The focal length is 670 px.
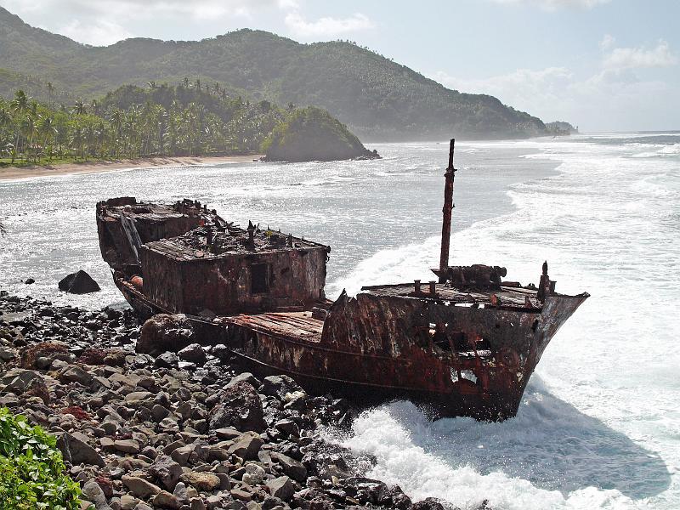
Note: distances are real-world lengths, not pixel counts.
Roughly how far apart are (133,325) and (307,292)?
576cm

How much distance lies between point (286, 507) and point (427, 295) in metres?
5.45

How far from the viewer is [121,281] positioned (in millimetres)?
23406

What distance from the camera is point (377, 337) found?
13.9 metres

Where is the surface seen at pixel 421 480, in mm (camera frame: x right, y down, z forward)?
(1417, 3939, 11609)

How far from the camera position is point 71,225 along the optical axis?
44500mm

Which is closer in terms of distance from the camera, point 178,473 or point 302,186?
point 178,473

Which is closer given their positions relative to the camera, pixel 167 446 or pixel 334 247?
pixel 167 446

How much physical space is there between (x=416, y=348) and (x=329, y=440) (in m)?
2.54

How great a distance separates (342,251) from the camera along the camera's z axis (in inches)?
1305

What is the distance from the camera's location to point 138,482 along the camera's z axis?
8.94 meters

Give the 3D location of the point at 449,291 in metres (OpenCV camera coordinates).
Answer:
(2.32, 0.79, 14.14)

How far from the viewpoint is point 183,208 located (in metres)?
27.4

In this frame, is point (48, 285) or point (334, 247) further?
point (334, 247)

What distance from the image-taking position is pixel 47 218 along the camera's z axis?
4744 cm

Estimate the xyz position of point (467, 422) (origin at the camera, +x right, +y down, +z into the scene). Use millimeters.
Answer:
(2582, 3394, 13516)

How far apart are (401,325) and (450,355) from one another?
1.15 meters

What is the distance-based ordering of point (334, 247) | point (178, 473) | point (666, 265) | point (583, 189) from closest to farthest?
point (178, 473), point (666, 265), point (334, 247), point (583, 189)

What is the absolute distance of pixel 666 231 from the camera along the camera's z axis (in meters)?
32.7

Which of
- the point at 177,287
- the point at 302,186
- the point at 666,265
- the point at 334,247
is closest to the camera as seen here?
the point at 177,287

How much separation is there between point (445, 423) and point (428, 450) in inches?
38.7

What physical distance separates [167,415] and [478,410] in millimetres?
6078

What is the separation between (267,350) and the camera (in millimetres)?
15750
